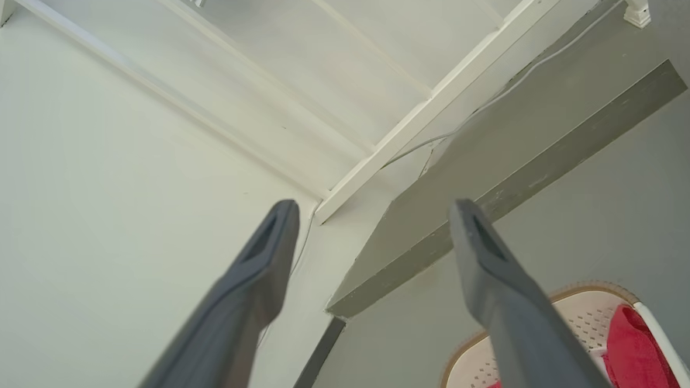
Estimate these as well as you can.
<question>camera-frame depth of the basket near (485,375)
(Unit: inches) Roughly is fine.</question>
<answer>I'd say 20 in.</answer>
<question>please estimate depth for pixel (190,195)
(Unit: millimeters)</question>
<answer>That's 938 mm.</answer>
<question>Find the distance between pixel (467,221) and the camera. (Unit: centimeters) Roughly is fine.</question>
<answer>Estimated at 10 cm.</answer>
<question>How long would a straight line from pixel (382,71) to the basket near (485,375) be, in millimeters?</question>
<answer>About 768 mm, straight-line.</answer>
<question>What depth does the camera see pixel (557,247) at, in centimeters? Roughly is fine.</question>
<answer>It's roughly 63 cm from the lens.</answer>
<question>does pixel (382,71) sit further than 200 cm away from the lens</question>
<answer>Nope.</answer>
